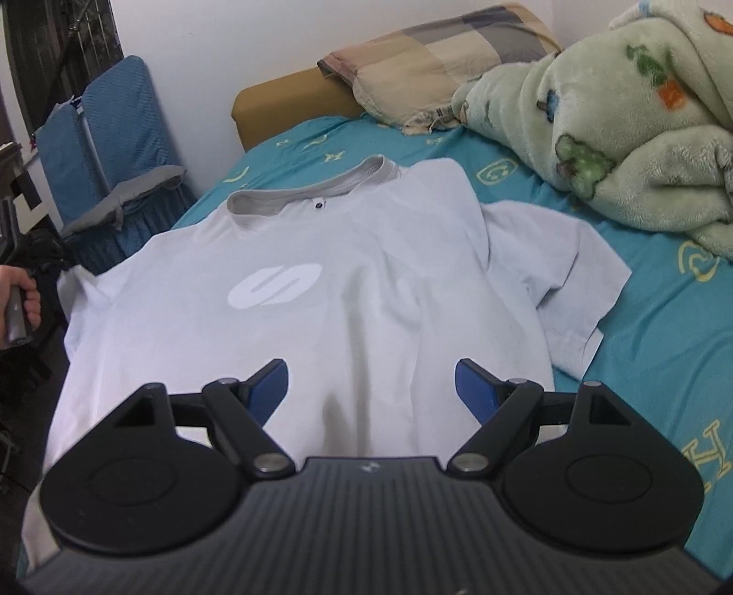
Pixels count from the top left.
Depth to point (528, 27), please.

Roughly 26.9 inches.

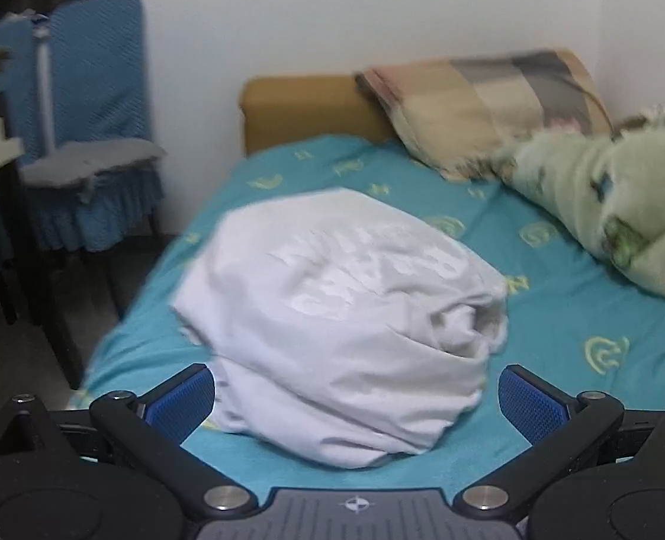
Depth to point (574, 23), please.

Roughly 42.7 inches.

